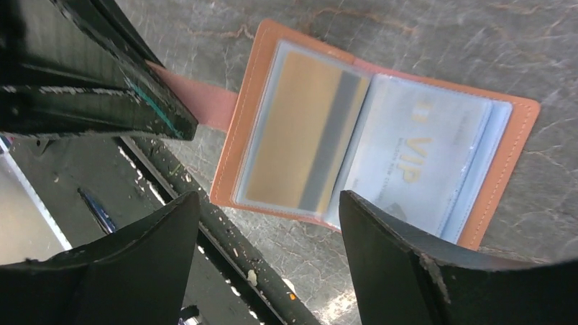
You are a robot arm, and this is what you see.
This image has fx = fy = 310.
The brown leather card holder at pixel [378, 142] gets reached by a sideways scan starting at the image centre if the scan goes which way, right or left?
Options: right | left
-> right
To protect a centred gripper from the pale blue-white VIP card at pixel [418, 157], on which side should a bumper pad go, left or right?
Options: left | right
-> right
